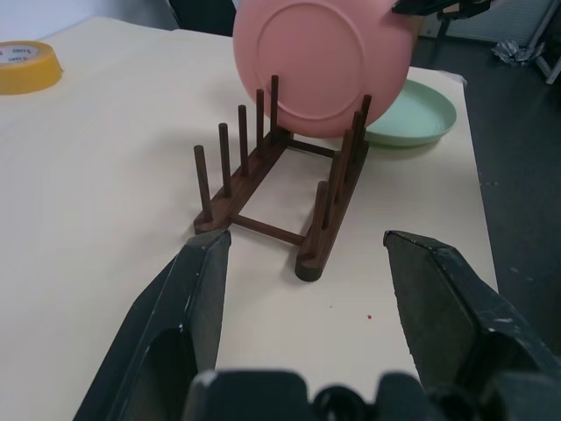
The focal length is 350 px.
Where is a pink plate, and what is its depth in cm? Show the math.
Position in the image: (334, 52)
Edges: (237, 68), (408, 68)
Apparent size = 408 − 237 = 171 px
Real size ≈ 15.7 cm
Distance = focal length × real size / apparent size = 350 × 15.7 / 171 = 32.1 cm
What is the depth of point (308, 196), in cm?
34.3
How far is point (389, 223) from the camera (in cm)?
32.2
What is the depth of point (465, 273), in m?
0.072
